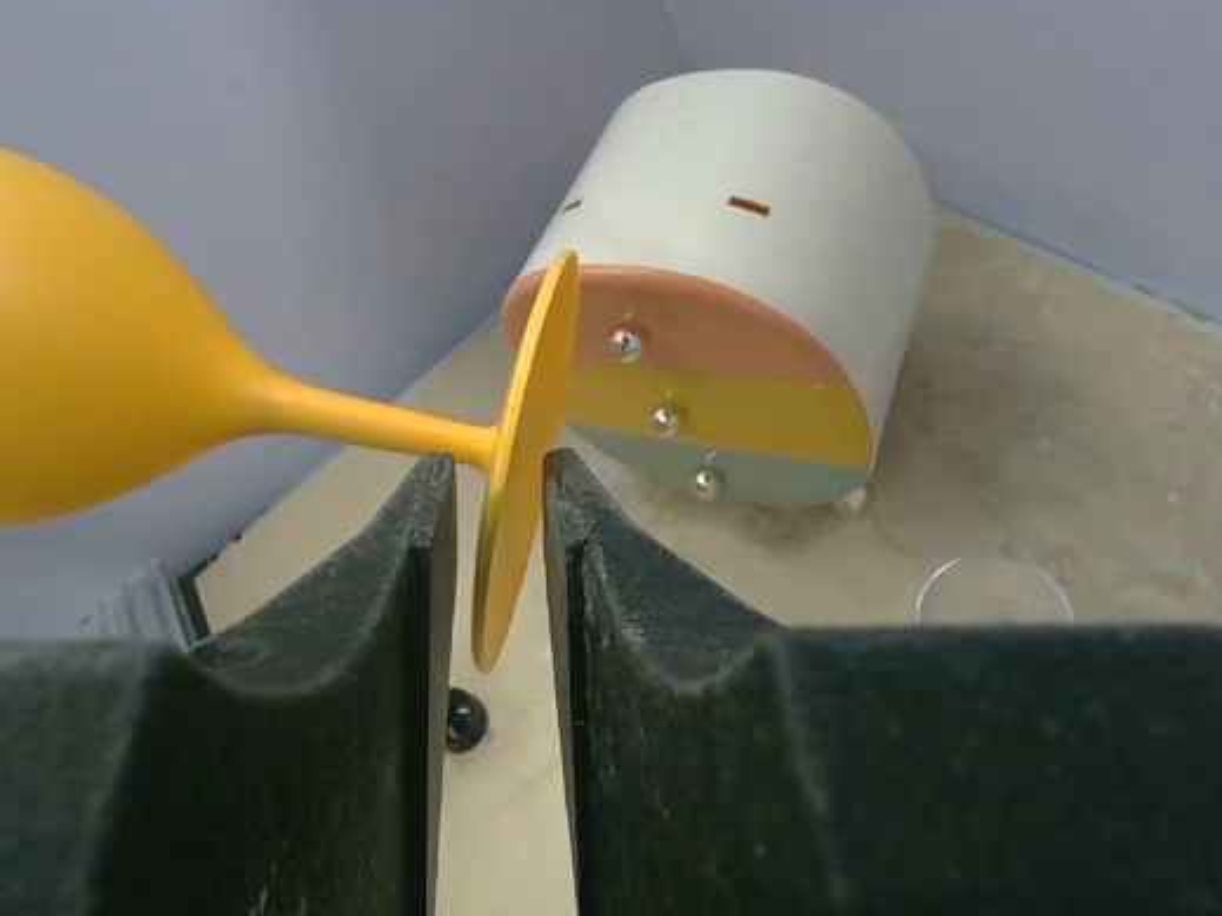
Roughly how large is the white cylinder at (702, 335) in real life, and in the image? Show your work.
Actual span ≈ 27.2 cm
Opposite edges: (664, 476), (775, 74)
Span in the image = √((775 − 664)² + (476 − 74)²) = 417 px
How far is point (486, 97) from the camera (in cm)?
84.8
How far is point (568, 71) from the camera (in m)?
0.877
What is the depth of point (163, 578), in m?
0.907
